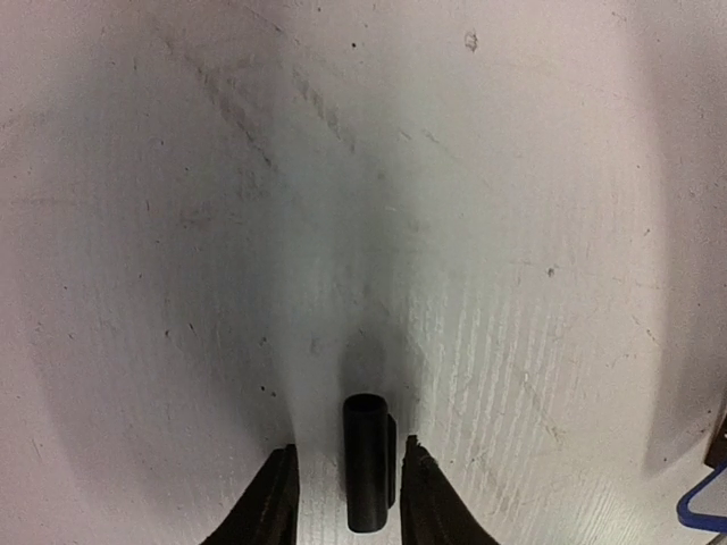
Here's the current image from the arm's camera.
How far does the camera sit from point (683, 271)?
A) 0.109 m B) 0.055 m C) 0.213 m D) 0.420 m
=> A
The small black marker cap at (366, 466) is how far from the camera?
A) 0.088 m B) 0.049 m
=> A
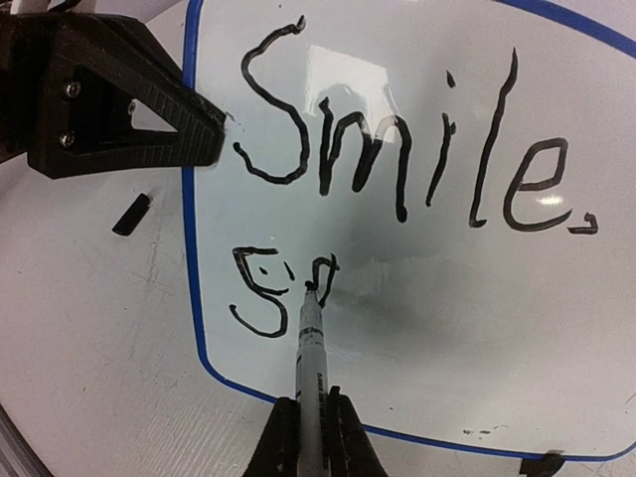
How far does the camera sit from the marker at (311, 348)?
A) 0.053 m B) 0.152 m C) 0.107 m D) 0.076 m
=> C
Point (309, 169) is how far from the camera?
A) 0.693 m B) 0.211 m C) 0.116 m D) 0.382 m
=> C
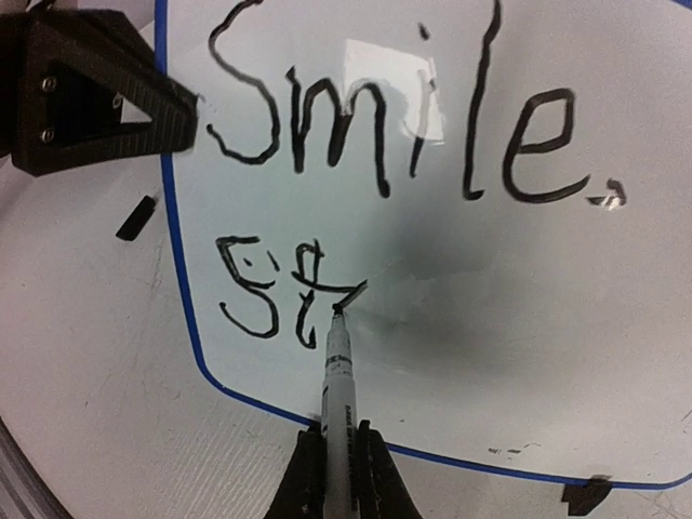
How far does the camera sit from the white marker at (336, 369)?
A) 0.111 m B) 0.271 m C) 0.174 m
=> A
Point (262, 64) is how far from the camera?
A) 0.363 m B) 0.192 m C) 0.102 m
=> C
